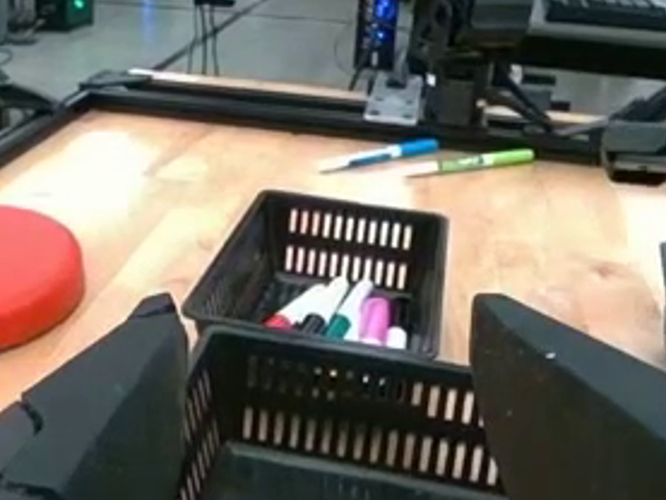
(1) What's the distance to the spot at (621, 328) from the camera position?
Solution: About 47.0 cm from the camera.
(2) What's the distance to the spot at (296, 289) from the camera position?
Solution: About 47.1 cm from the camera.
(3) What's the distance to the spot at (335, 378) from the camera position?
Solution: About 32.6 cm from the camera.
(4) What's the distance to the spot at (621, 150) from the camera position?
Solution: About 43.9 cm from the camera.
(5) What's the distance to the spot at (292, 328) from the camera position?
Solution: About 40.6 cm from the camera.
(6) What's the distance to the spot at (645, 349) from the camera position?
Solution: About 45.4 cm from the camera.
